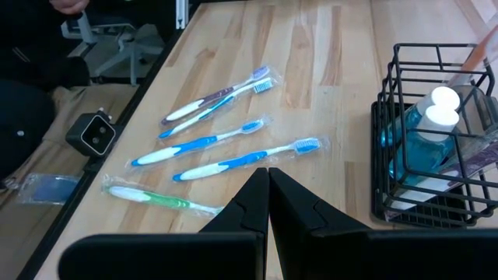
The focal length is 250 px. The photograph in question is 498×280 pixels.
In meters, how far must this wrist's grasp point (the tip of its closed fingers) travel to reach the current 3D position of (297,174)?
0.195

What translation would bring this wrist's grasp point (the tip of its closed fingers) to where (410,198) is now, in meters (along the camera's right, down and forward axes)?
(0.133, 0.035, 0.111)

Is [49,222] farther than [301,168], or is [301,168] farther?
[49,222]

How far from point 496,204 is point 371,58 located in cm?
27.6

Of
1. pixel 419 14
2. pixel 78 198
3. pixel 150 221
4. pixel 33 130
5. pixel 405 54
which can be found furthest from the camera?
pixel 33 130

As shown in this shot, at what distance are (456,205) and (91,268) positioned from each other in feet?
0.997

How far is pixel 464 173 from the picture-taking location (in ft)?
0.592

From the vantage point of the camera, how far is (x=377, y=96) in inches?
13.69

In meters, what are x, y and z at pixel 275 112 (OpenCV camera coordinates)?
(0.039, -0.036, 0.359)

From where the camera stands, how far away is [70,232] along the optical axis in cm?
29.7

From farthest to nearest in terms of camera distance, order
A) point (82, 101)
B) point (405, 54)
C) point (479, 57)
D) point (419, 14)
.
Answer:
1. point (82, 101)
2. point (419, 14)
3. point (405, 54)
4. point (479, 57)

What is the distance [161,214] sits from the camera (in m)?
0.292

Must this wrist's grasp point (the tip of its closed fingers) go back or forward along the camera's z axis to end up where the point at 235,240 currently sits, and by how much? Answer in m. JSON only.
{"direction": "back", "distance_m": 0.075}

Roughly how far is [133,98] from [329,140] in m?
0.320

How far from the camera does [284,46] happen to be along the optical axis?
44.8 cm

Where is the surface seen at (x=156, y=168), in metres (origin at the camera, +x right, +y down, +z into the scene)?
(-0.119, 0.041, 0.330)

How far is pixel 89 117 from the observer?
13.12 inches

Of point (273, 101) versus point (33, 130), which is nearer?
point (273, 101)

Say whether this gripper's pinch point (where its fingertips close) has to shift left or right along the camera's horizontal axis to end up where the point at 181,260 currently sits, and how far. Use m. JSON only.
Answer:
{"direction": "left", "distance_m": 0.019}

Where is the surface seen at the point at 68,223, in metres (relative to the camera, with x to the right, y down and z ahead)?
(-0.219, 0.104, 0.304)

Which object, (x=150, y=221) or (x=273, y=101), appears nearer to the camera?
(x=150, y=221)

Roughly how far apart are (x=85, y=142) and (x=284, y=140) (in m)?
0.255

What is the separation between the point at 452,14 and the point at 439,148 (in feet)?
1.203

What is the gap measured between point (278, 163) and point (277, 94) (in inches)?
4.73

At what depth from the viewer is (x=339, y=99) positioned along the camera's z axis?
1.164 feet

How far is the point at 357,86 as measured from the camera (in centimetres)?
36.5

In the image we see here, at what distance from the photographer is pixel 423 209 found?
241 millimetres
